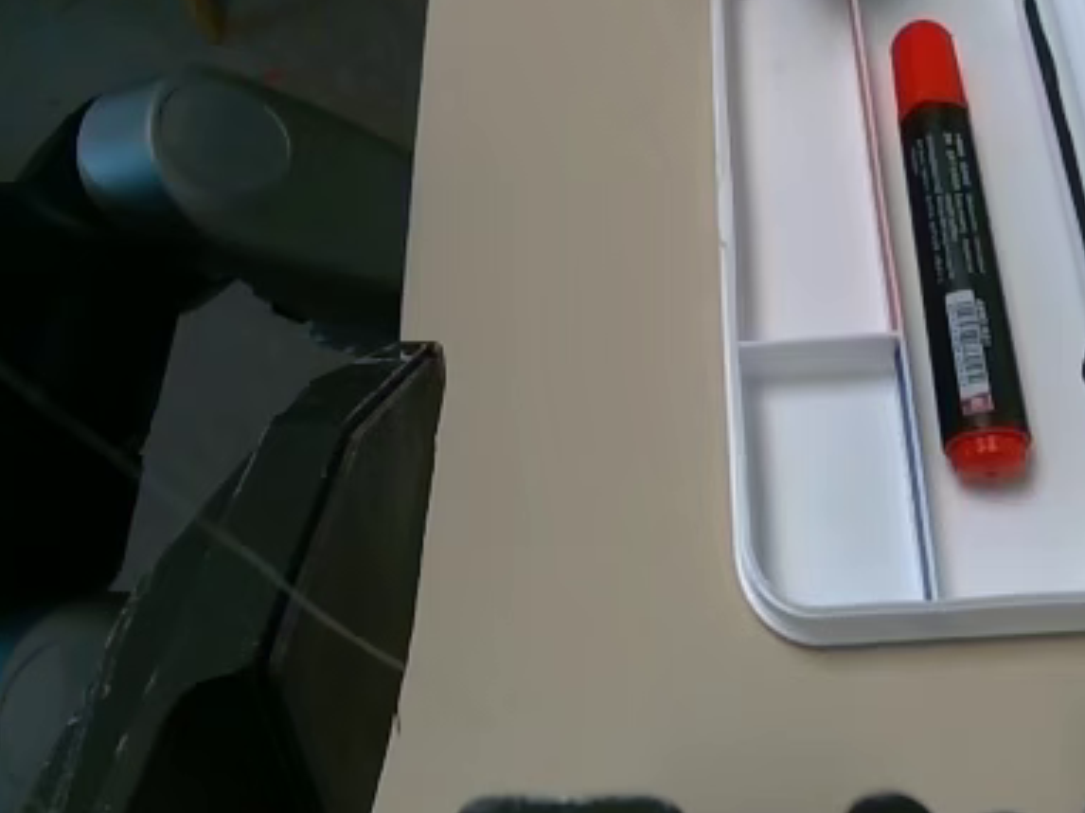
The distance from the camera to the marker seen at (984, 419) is twenty-three centimetres.
